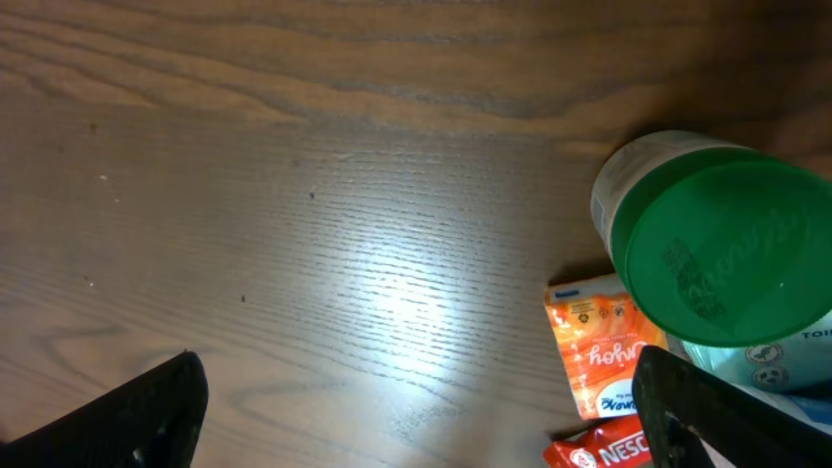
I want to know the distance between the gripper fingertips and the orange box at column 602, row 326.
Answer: About 14.9cm
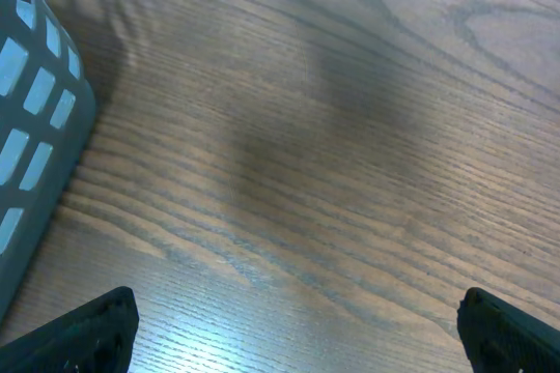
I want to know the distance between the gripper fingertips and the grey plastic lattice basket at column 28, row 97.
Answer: About 15.7cm
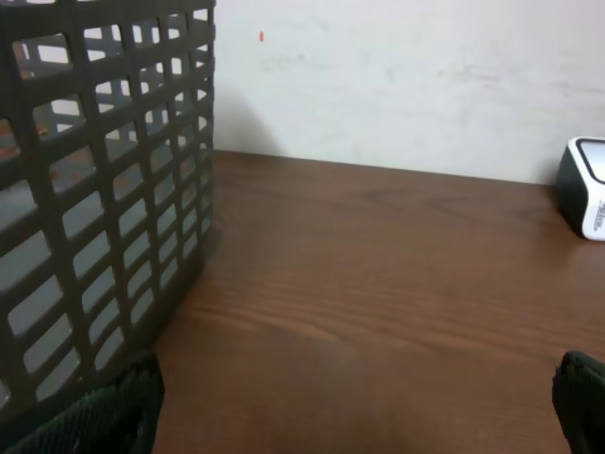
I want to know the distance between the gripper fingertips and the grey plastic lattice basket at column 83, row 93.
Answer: About 16.8cm
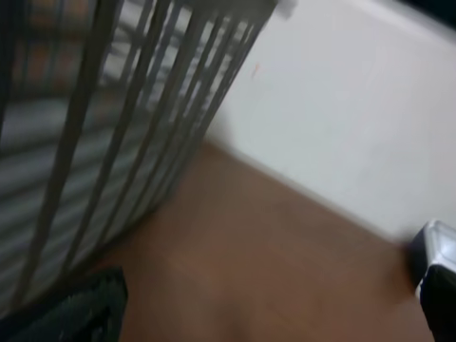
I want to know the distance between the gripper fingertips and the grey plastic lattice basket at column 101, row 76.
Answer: About 10.9cm
